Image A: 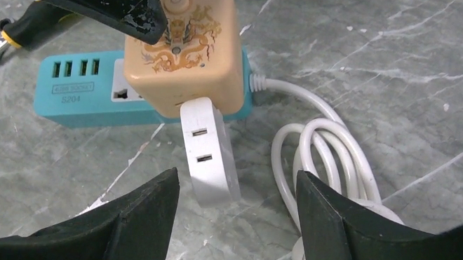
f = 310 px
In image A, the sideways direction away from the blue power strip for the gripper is right.
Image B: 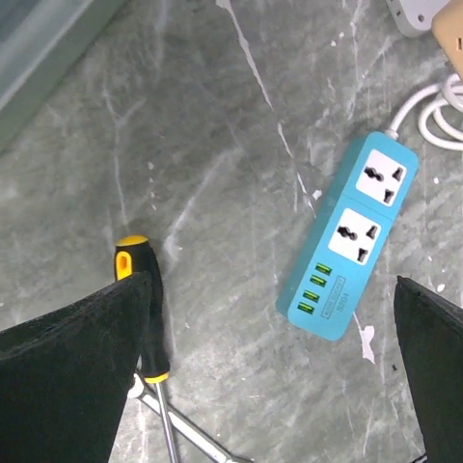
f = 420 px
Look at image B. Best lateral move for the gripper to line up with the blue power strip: right.
